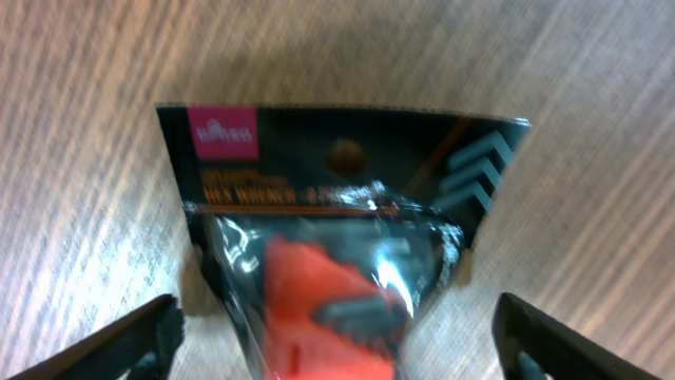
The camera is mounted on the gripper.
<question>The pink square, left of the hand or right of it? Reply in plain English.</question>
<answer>Hmm, left.</answer>
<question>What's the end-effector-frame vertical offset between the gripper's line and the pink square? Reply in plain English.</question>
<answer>Jog 53 millimeters up.</answer>
